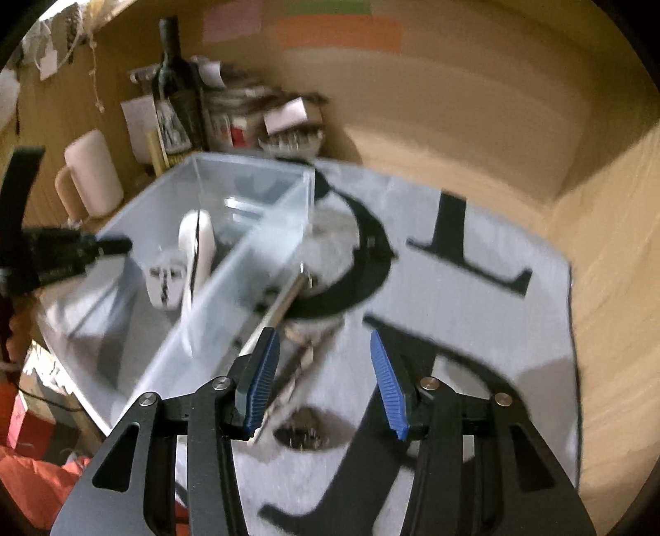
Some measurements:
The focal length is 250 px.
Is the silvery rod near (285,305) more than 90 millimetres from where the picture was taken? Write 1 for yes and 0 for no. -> 1
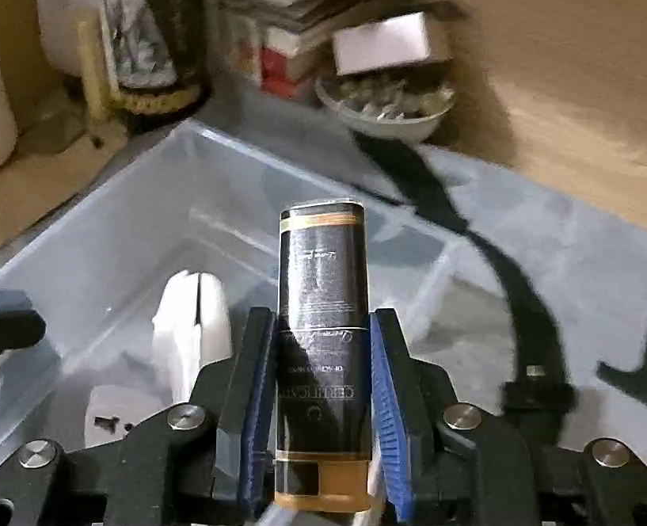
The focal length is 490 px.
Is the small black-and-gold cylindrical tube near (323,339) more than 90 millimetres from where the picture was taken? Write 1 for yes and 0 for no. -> 1
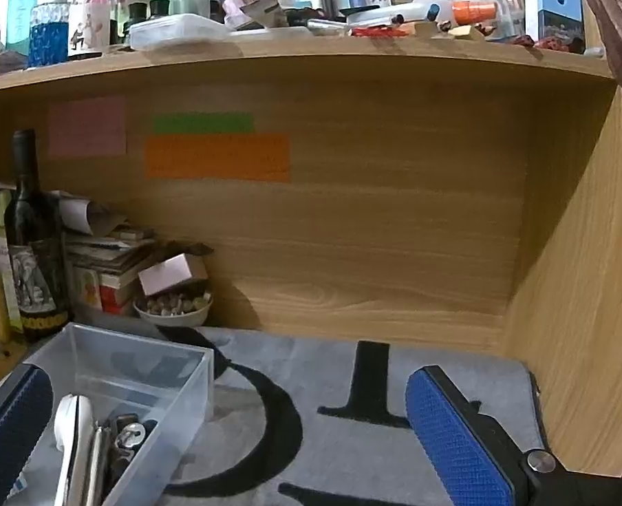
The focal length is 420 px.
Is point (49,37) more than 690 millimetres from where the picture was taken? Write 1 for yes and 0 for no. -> 0
